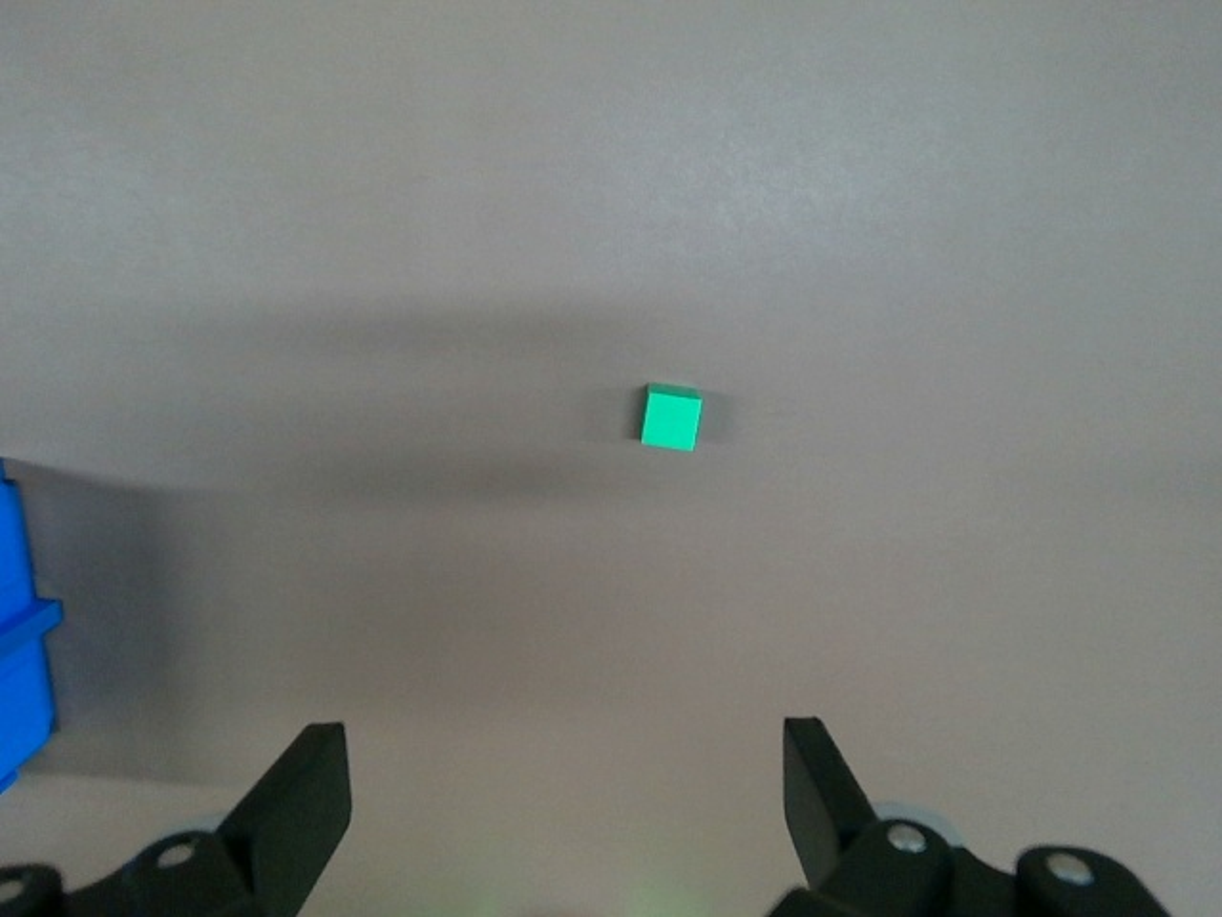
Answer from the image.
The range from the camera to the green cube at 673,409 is 19 inches.
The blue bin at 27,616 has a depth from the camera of 22 inches.
